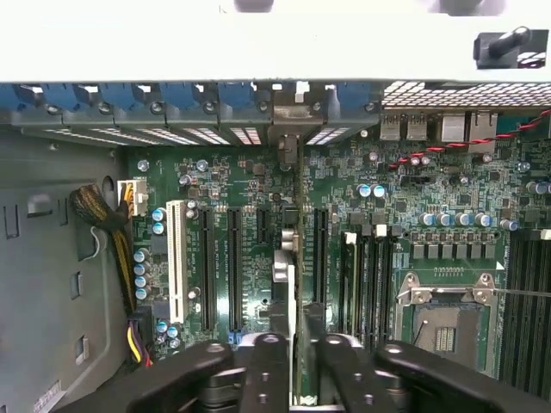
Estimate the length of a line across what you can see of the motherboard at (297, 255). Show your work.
Real size ≈ 27.3 cm
Endpoints: (135, 260), (510, 250)
Size in the image = √((510 - 135)² + (260 - 250)²) = 375 px
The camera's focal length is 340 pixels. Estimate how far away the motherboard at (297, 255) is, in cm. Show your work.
Depth = focal length × real size / size in the image = 340 × 27.3 / 375 = 24.8 cm
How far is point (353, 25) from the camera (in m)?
0.087
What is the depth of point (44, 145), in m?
0.162
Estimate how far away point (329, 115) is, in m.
0.131
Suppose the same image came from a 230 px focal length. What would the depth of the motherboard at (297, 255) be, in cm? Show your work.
Depth = focal length × real size / size in the image = 230 × 27.3 / 375 = 16.7 cm
